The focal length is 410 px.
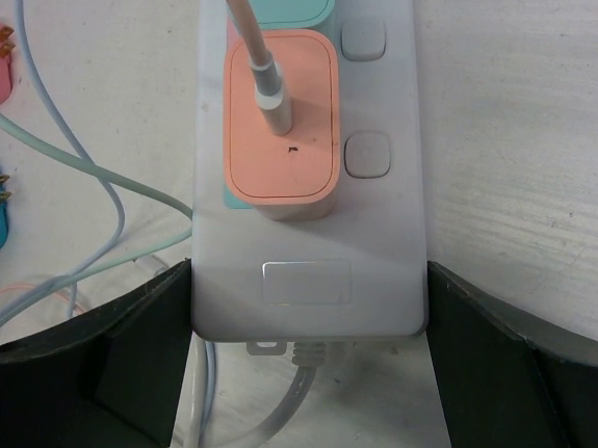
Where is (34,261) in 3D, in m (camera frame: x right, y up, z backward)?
(-0.166, -0.024, -0.261)

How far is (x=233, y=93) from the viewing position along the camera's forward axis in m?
0.105

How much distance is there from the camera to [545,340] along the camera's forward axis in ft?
0.250

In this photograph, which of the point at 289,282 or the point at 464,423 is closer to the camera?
the point at 464,423

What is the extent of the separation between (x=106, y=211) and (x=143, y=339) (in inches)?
6.22

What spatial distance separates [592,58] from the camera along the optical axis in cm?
13.8

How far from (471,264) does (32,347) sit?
0.134m

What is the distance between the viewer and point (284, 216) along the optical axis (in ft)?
0.407

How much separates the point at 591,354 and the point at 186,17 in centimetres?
23.7

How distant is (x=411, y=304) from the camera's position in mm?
128

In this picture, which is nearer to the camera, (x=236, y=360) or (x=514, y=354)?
(x=514, y=354)

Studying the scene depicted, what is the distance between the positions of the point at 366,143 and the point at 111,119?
0.175 meters

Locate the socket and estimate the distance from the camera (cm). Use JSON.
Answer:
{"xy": [384, 218], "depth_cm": 13.1}

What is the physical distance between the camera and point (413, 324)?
127 mm

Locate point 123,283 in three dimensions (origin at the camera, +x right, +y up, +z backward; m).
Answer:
(-0.096, -0.032, -0.226)

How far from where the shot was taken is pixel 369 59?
0.455ft

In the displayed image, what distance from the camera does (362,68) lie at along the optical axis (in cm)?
13.9

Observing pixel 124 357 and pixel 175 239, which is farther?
pixel 175 239
